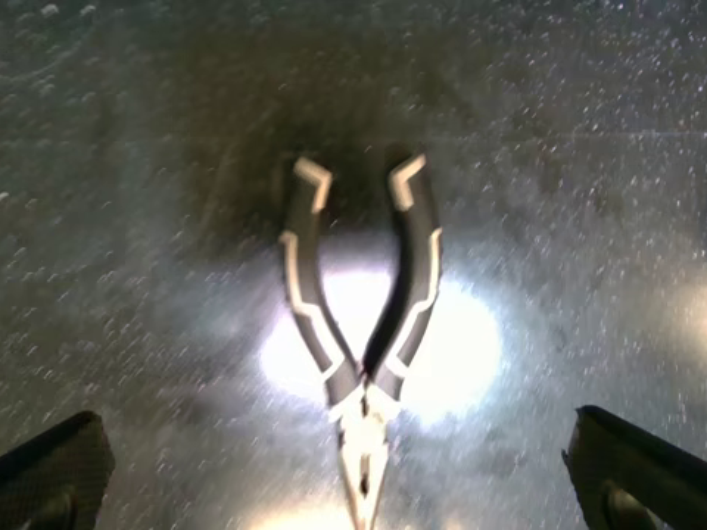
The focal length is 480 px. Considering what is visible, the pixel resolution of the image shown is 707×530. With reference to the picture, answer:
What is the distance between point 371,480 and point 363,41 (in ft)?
0.565

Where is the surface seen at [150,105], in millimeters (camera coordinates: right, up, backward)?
(-71, 56, -162)

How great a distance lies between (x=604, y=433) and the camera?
8.4cm

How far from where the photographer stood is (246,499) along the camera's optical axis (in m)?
0.202

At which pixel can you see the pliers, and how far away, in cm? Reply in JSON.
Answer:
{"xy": [361, 398], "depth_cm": 18.8}

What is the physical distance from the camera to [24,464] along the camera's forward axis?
74mm

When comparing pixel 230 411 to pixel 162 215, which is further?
pixel 230 411

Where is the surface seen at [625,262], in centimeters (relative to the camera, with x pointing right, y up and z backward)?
(10.7, 0.1, -19.4)

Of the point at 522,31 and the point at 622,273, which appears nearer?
the point at 522,31

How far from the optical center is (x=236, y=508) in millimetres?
202

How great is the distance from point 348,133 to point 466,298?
7.8 centimetres

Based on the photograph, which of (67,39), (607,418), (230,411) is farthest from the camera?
(230,411)

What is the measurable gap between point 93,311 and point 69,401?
4.0 cm

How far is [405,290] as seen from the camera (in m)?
0.174

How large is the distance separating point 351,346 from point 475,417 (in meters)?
0.062

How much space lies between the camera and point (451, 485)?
0.689 ft

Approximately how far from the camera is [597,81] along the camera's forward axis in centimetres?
17.6

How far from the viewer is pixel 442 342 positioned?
0.636ft
